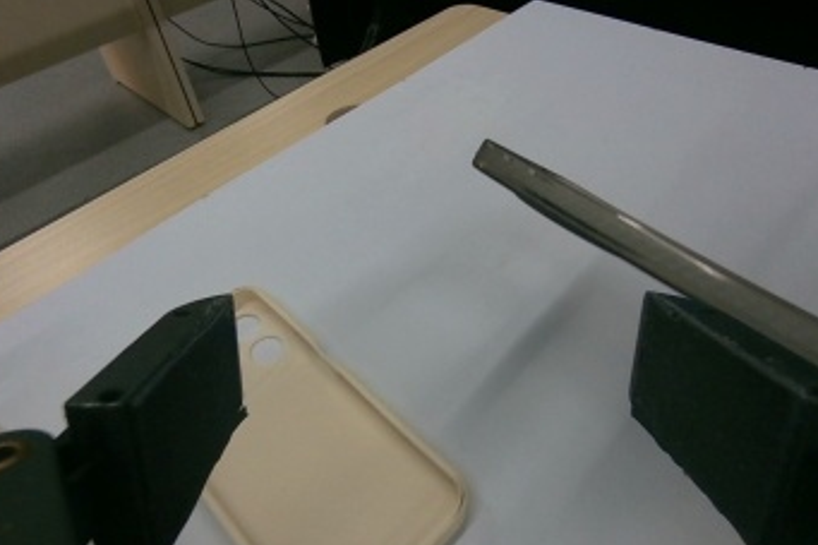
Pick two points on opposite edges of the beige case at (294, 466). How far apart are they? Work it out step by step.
True size: about 8.1 cm
Edges: (233, 534), (365, 391)
Size in the image = sqrt((365 - 233)^2 + (534 - 391)^2) = 195 px
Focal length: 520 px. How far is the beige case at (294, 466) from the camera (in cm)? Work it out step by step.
Distance = focal length * true size / size in the image = 520 * 8.1 / 195 = 21.6 cm
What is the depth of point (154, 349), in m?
0.076
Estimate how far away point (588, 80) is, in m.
0.424
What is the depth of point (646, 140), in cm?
36.7
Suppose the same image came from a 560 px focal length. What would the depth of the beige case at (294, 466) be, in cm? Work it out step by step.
Distance = focal length * true size / size in the image = 560 * 8.1 / 195 = 23.3 cm
